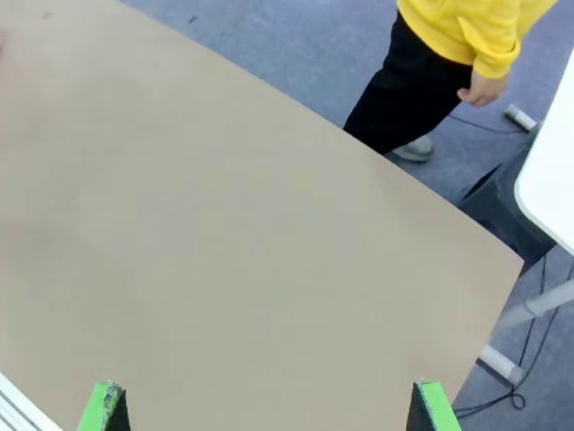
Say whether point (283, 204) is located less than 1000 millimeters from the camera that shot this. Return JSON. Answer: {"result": true}
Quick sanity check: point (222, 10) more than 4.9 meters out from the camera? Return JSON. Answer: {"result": false}
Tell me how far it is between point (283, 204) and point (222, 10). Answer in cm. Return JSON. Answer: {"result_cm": 158.8}
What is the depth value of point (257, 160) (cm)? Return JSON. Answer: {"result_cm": 74.6}
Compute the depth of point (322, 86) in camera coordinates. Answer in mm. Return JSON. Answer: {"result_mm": 1911}
